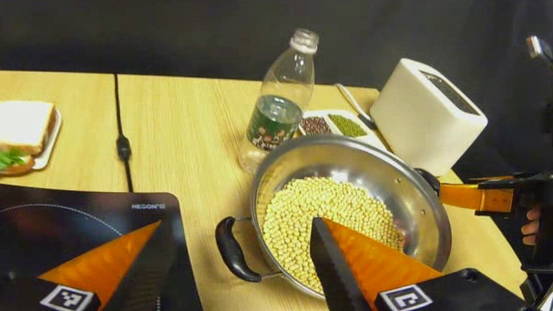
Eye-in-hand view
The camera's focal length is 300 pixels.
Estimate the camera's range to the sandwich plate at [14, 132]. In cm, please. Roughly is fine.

26

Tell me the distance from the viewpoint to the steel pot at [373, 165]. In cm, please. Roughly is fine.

40

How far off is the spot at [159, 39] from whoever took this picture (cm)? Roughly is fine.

50

